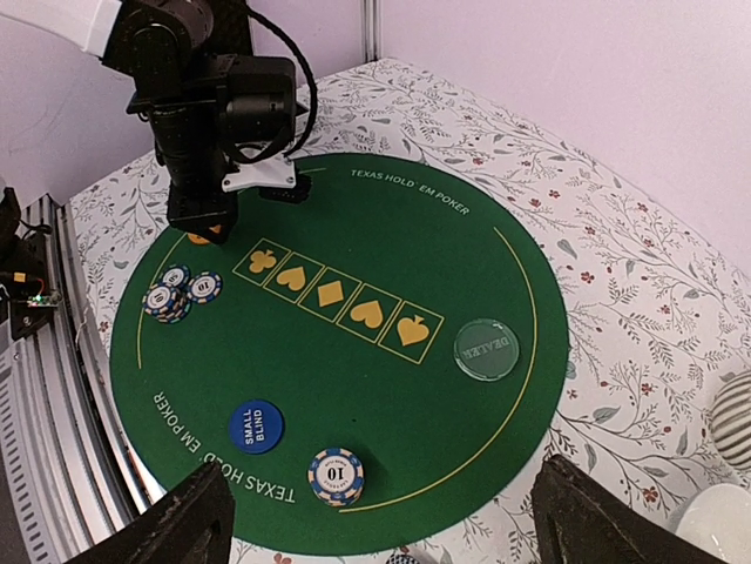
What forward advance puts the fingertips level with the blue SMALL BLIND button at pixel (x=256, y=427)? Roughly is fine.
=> 7 inches
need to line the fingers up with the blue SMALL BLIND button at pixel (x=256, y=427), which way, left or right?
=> Left
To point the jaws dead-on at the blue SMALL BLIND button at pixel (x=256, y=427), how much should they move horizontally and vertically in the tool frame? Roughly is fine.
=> Left 4 inches / down 6 inches
